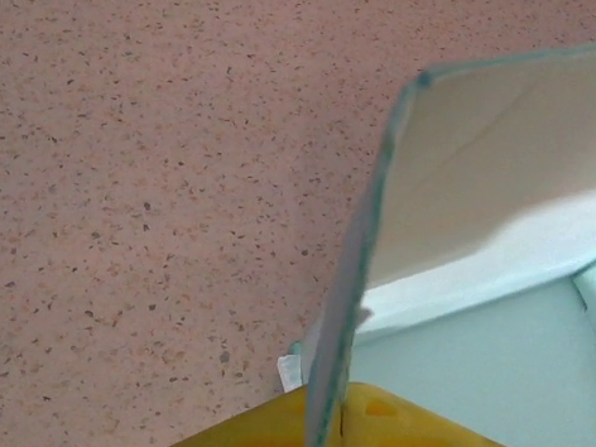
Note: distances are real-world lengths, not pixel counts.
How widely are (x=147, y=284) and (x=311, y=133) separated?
123 millimetres

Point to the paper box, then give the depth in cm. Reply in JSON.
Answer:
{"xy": [499, 397], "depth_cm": 20.7}

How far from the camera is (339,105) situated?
29.5 centimetres

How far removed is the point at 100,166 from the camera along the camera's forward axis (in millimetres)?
253

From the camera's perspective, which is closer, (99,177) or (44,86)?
(99,177)

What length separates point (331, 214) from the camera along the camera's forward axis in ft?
0.84

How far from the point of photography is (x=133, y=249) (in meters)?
0.23

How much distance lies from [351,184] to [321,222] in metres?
0.03

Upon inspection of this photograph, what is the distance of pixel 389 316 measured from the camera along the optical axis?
18.7 centimetres

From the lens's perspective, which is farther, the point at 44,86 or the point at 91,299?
the point at 44,86

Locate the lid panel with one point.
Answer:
[562,157]

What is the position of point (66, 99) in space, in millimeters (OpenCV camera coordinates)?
(-123, -66, 271)

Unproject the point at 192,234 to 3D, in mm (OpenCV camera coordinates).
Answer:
(-50, 5, 240)

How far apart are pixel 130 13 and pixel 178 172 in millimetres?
124

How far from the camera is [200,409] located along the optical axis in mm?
201

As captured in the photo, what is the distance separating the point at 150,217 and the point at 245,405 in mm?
100

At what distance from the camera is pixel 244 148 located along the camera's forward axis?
270 mm

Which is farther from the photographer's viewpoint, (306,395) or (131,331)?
(131,331)

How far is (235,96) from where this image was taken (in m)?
0.29
